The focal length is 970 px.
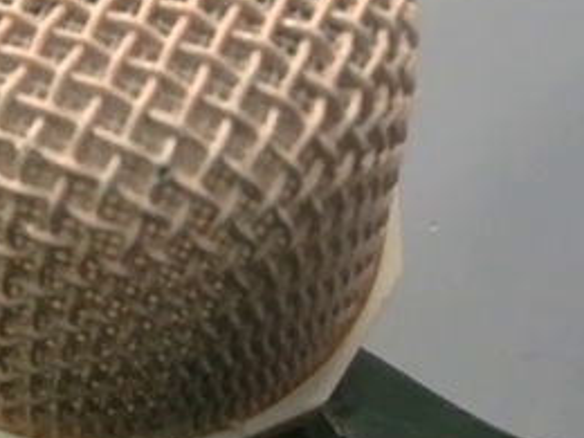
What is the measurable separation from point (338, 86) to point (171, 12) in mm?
13

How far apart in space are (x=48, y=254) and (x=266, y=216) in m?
0.015

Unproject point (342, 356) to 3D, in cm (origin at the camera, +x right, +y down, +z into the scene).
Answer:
(0.4, 1.2, 8.8)

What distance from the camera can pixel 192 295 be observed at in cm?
6.9

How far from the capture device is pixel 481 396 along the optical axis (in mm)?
764

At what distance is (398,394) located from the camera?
0.308 feet

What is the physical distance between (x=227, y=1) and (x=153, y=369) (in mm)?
28

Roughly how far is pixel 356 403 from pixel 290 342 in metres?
0.016

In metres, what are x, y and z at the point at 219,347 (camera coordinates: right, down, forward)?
(-0.006, 0.010, 0.074)

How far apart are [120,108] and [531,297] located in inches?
26.72

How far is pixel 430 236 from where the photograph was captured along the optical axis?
29.29 inches

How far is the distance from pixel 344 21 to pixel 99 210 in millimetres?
22

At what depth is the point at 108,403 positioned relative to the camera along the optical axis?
0.250 ft

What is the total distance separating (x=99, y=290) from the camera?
0.223ft

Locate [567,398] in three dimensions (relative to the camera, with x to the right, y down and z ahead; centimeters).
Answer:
(18.7, 12.4, 72.8)

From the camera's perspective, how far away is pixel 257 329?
7.4 centimetres

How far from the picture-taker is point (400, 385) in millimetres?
97

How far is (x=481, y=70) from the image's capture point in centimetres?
68.1
